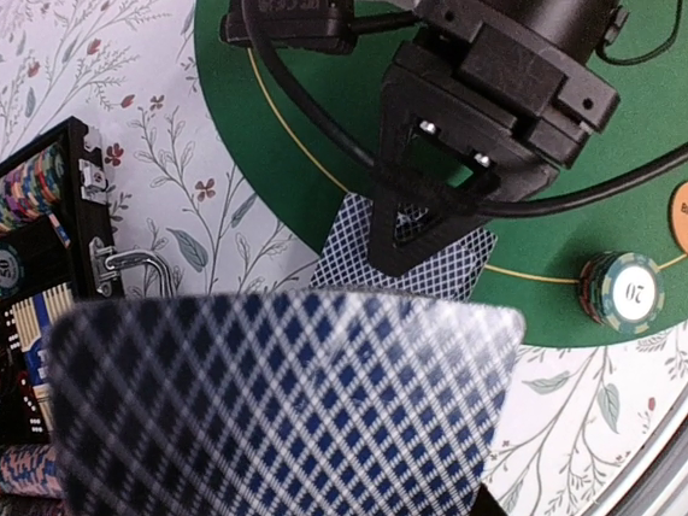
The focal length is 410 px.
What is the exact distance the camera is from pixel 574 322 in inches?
7.86

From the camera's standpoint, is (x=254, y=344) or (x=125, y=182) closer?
(x=254, y=344)

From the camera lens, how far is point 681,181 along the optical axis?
19.4cm

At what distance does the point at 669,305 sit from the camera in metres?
0.19

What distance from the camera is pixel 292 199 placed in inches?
8.76

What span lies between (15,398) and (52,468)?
0.07 metres

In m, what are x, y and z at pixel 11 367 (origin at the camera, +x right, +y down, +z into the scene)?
(-0.243, 0.080, 0.225)

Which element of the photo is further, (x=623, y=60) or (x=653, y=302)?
(x=623, y=60)

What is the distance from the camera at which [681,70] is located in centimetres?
19.6

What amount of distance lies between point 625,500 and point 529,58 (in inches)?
11.16

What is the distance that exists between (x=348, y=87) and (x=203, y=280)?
139 mm

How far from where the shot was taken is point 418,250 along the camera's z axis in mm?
156

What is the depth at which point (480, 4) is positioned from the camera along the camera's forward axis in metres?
0.09

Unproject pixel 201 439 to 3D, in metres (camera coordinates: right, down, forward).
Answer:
(-0.016, 0.021, 0.043)

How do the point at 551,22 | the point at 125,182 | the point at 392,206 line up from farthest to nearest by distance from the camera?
the point at 125,182
the point at 392,206
the point at 551,22

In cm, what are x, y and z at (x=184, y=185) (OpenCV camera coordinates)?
(-9.6, -4.4, 23.3)

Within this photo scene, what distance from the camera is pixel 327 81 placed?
0.22m

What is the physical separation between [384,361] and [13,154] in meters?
0.30

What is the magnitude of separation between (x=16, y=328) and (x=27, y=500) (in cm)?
13.2

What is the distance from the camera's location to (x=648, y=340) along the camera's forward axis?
0.19 m

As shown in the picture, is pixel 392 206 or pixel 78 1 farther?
pixel 78 1

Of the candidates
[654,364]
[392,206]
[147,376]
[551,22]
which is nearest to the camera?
[147,376]

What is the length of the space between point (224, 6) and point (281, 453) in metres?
0.28
